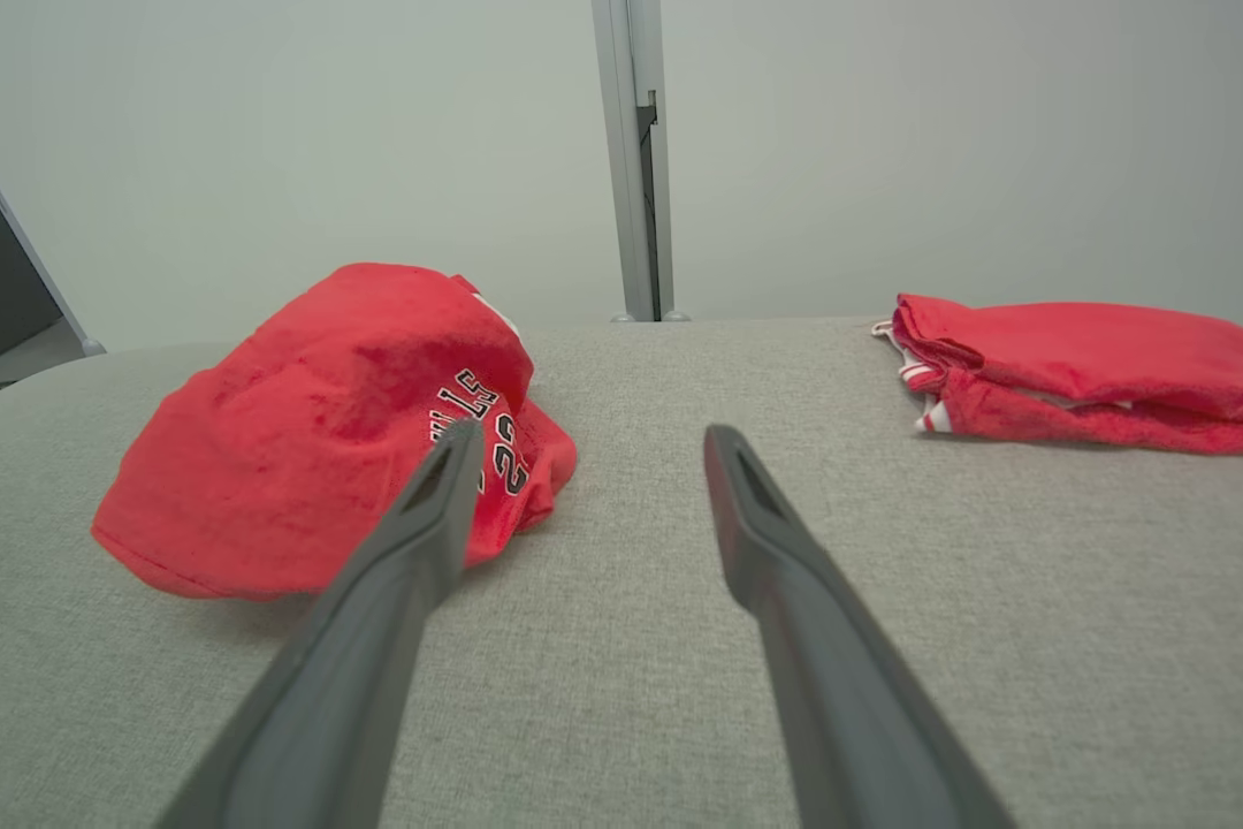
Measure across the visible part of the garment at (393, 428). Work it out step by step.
Actual size ~ 15.7 cm
Edges: (176, 593), (517, 335)
Size in pixels = sqrt((517 - 176)**2 + (593 - 335)**2) = 428 px
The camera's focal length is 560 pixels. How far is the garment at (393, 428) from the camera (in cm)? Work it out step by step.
Depth = focal length * actual size / size in pixels = 560 * 15.7 / 428 = 20.5 cm
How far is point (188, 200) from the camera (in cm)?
77.1
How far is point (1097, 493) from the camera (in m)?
0.227
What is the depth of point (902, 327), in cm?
33.5
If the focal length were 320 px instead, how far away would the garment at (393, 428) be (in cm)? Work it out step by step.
Depth = focal length * actual size / size in pixels = 320 * 15.7 / 428 = 11.7 cm
